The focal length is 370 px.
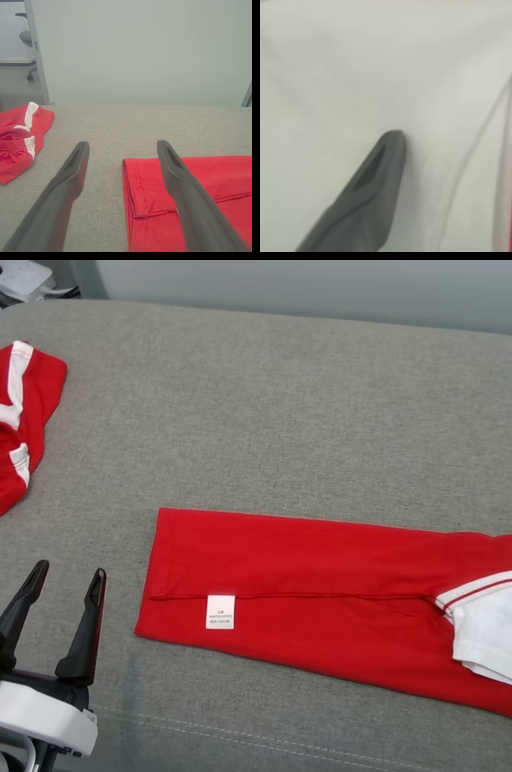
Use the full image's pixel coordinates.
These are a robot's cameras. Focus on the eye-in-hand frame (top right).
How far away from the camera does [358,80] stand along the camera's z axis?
11.4 cm

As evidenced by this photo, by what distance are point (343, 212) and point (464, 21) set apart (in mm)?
63

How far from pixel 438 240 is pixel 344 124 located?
0.144ft

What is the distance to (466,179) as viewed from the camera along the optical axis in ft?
0.323

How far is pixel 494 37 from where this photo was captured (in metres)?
0.102

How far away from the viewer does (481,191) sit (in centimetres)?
9.7

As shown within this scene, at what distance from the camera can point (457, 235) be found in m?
0.097

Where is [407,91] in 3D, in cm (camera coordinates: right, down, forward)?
(0.7, -1.0, 10.9)

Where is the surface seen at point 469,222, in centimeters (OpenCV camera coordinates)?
(2.2, 2.6, 9.6)

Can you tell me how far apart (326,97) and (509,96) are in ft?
0.180

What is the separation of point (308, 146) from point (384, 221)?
4.1cm

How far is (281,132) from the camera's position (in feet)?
0.398

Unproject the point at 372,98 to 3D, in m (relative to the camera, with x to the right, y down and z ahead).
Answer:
(-0.004, -0.008, 0.113)

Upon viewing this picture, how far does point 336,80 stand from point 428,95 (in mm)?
28

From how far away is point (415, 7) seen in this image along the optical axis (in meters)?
0.111

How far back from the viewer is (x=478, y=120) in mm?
100

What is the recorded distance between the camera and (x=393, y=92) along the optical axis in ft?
0.364

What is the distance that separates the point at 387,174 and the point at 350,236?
0.017 metres
